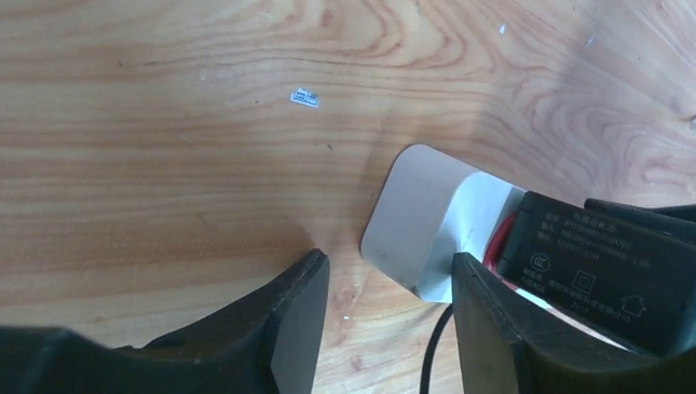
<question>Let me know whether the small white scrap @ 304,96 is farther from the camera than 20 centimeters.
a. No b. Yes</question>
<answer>a.</answer>
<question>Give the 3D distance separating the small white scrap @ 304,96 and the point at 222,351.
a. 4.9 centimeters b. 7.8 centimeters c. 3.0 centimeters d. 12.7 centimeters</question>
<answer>b.</answer>
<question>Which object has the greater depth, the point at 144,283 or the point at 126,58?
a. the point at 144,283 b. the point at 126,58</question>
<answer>a.</answer>
